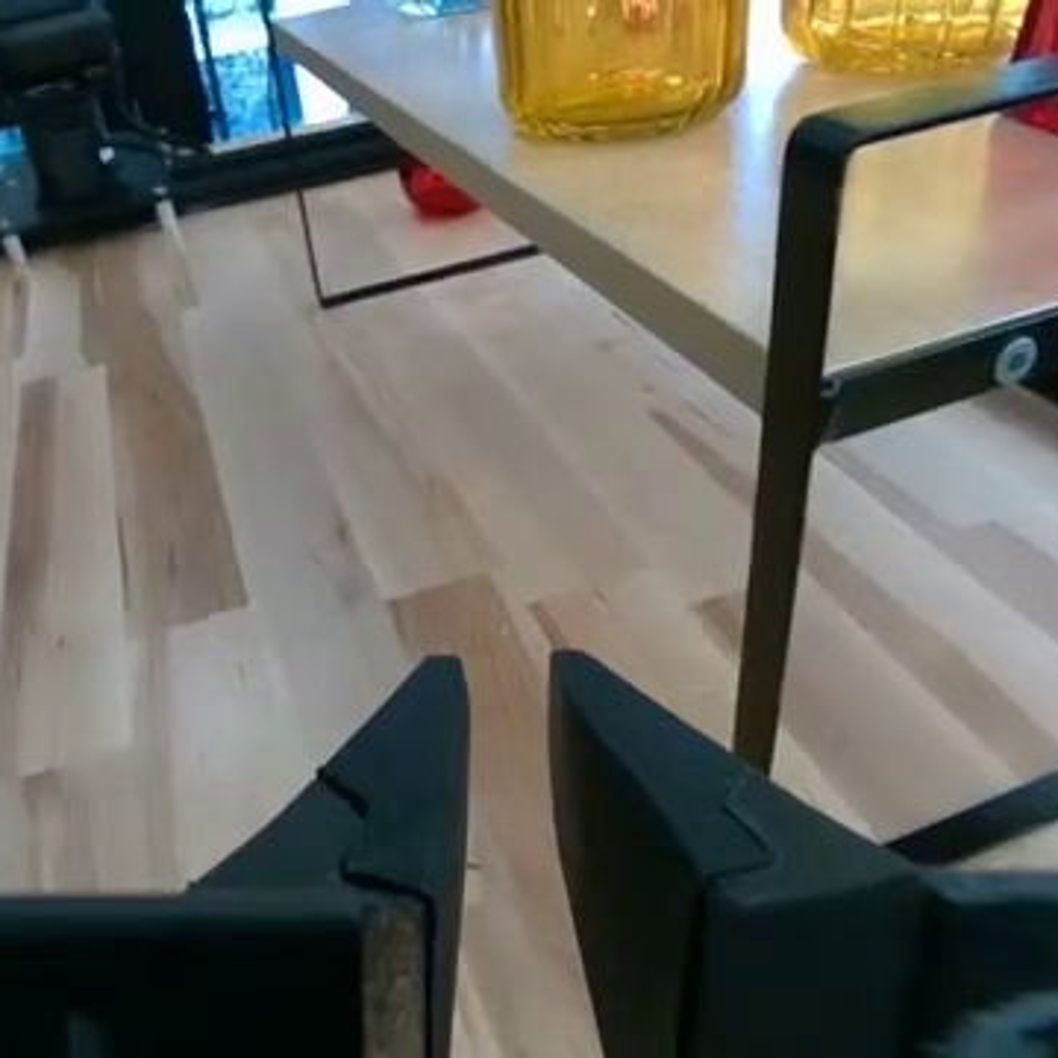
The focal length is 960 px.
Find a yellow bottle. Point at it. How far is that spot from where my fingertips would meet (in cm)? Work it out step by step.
Where the fingertips would meet: at (506, 693), depth ≈ 10.9 cm
Yellow bottle: at (621, 69), depth ≈ 22.2 cm
Forward = object depth - fingertip depth = 22.2 - 10.9 = 11.3 cm
Right of the fingertips ≈ 3.8 cm
Down from the fingertips ≈ -12.7 cm
Total distance = √(forward² + right² + down²) = √(11.3² + 3.8² + (-12.7)²) = 17.4 cm
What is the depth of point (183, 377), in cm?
48.6
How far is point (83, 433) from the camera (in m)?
0.450
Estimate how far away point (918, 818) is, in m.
0.239
